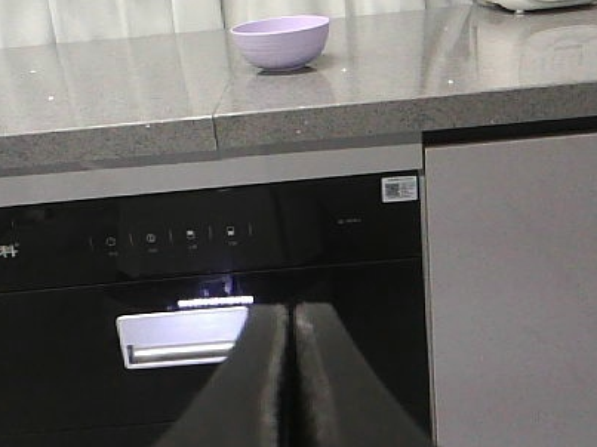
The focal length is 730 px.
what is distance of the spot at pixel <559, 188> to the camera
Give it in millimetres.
828 mm.
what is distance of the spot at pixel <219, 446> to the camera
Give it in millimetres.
80 mm.
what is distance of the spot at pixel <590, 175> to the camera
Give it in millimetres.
820 mm.
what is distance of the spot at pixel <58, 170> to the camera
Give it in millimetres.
826 mm.
